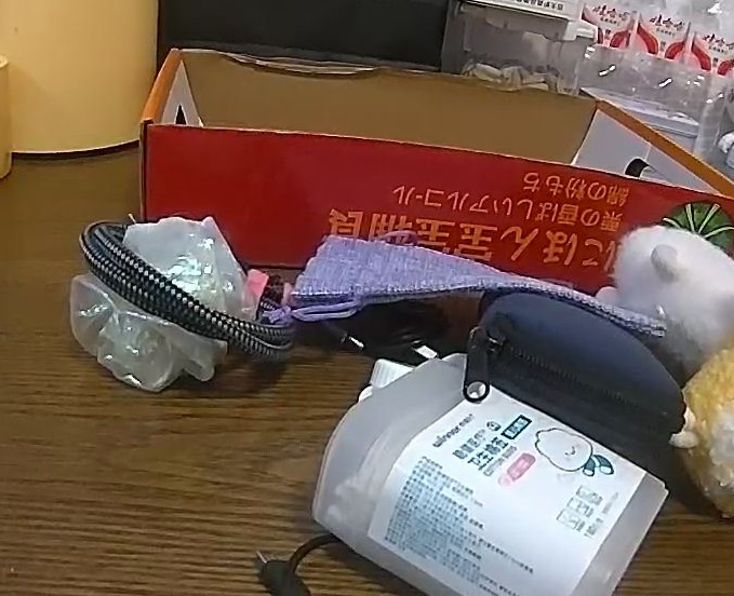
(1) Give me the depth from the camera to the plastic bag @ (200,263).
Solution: About 10.7 inches
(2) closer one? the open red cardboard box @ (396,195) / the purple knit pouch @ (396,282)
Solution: The purple knit pouch
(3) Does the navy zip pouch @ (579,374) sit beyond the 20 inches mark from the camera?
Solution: No
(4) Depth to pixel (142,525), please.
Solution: About 8.8 inches
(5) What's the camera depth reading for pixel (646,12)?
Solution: About 28.6 inches
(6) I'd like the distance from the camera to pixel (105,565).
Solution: About 8.1 inches
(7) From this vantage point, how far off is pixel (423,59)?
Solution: About 26.1 inches
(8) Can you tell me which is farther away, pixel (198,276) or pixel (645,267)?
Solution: Pixel (645,267)
